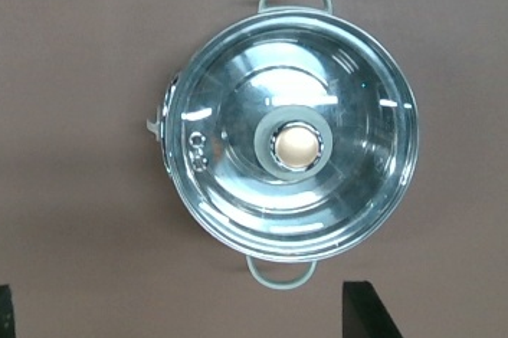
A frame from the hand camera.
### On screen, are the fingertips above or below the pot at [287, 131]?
Below

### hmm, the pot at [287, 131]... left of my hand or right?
Right

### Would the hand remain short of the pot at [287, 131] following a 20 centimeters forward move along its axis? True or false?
True

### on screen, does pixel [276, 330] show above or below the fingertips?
Below

